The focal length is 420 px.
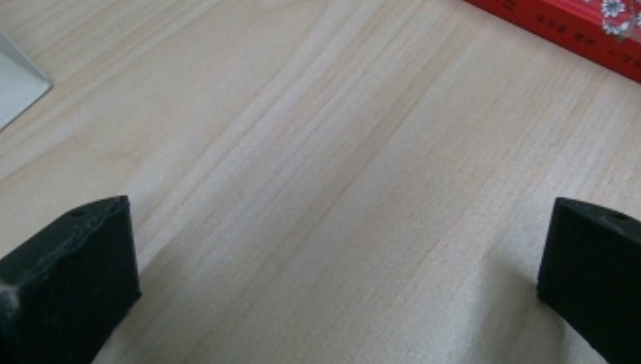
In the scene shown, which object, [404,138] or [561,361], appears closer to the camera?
[561,361]

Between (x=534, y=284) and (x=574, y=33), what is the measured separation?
0.080m

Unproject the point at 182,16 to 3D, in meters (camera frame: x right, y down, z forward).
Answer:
(-0.045, -0.054, 0.133)

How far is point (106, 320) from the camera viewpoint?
70 mm

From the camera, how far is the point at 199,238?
99 mm

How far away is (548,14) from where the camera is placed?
0.425 ft

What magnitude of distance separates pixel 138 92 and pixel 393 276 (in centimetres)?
8.7

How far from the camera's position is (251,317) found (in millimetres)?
92

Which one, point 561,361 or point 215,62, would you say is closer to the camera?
point 561,361

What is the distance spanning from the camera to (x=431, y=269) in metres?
0.099

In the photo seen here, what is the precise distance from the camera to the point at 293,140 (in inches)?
4.46

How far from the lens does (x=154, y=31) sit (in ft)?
0.426

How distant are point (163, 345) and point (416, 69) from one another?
102 millimetres

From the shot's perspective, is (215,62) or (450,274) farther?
(215,62)

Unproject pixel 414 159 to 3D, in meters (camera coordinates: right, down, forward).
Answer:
(0.025, -0.006, 0.112)

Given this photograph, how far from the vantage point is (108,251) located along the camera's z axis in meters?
0.070

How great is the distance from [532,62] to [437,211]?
0.204 ft

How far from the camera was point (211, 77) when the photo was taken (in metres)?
0.122

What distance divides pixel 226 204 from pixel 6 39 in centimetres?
8.3

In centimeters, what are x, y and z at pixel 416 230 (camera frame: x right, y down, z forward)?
(2.3, 1.2, 10.3)
